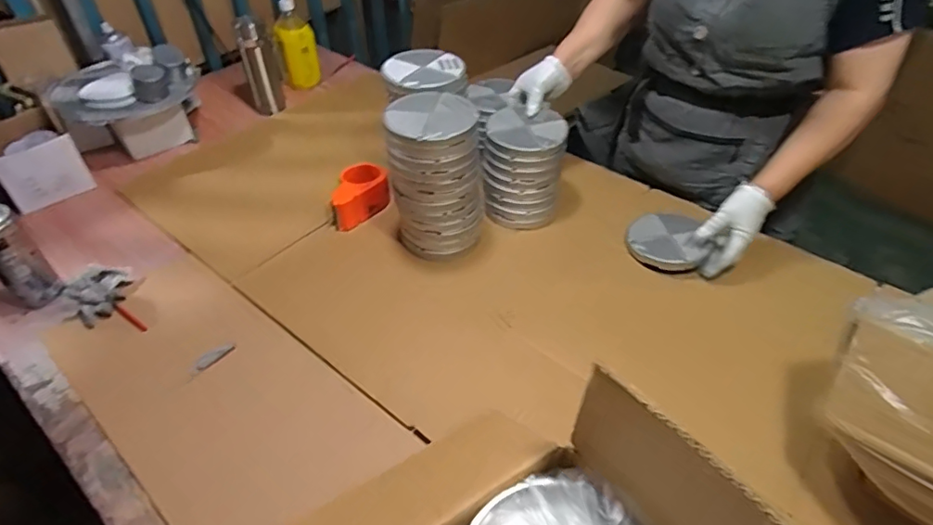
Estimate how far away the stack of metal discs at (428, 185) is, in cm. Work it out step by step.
Opposite edges: (429, 91), (440, 257)
Physical size ≈ 26.4 cm
Size in pixels = √((440 - 429)² + (257 - 91)²) = 166 px
Focal length ≈ 530 px
Distance = focal length · physical size / size in pixels = 530 · 26.4 / 166 = 84.3 cm
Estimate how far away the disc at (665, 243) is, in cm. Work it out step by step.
Opposite edges: (628, 226), (712, 252)
Physical size ≈ 14.8 cm
Size in pixels = √((712 - 628)² + (252 - 226)²) = 88 px
Distance = focal length · physical size / size in pixels = 530 · 14.8 / 88 = 89.1 cm
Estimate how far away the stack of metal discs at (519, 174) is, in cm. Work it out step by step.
Opposite edges: (545, 106), (525, 229)
Physical size ≈ 21.8 cm
Size in pixels = √((545 - 525)² + (229 - 106)²) = 125 px
Distance = focal length · physical size / size in pixels = 530 · 21.8 / 125 = 92.4 cm
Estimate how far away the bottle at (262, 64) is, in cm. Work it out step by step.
Opposite edges: (246, 14), (274, 114)
Physical size ≈ 23.0 cm
Size in pixels = √((274 - 246)² + (114 - 14)²) = 104 px
Distance = focal length · physical size / size in pixels = 530 · 23.0 / 104 = 117.2 cm
